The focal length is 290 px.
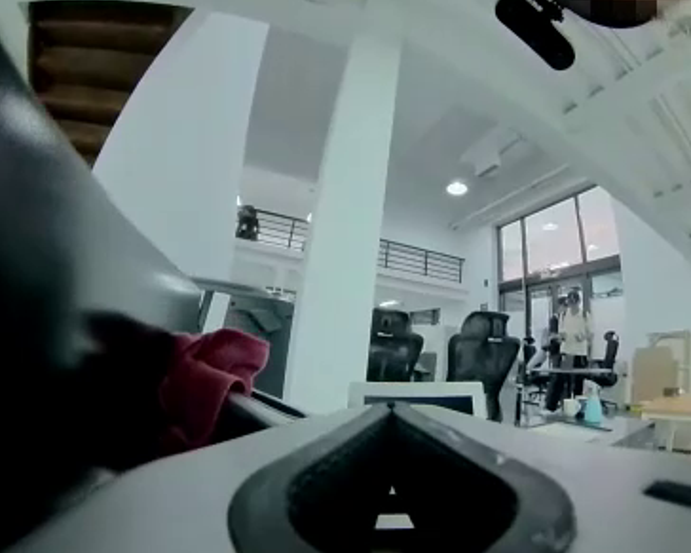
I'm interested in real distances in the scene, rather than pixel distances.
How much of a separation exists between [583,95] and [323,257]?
2221 mm

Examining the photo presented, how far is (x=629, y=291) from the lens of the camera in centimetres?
344.6

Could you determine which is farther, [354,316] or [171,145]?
[171,145]

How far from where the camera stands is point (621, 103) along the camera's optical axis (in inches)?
46.81

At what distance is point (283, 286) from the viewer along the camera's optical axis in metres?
6.693

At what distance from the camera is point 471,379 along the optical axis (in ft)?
5.271

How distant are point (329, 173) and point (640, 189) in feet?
10.773

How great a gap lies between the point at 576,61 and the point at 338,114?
5.568 ft

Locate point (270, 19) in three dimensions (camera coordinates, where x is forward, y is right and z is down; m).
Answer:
(1.211, -0.448, -1.360)

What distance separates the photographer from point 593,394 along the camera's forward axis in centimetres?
107.8

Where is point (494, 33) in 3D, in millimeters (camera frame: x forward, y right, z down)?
(1235, 849, -1463)

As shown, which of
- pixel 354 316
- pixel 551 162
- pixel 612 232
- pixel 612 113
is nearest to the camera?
pixel 354 316

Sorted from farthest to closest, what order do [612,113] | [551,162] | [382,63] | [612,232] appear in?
[551,162], [612,232], [612,113], [382,63]

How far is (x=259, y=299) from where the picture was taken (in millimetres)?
1242

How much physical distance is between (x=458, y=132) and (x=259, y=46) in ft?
12.170

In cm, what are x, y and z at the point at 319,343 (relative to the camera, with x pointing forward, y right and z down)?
(81.6, -7.5, 19.0)

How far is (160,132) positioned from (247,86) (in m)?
1.881

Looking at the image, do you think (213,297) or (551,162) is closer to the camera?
(213,297)

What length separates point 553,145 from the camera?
5.557 ft

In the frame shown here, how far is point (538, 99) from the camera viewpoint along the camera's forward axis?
1507 mm

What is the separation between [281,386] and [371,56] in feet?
4.971

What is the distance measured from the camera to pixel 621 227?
3.681 meters

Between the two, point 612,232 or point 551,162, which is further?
point 551,162
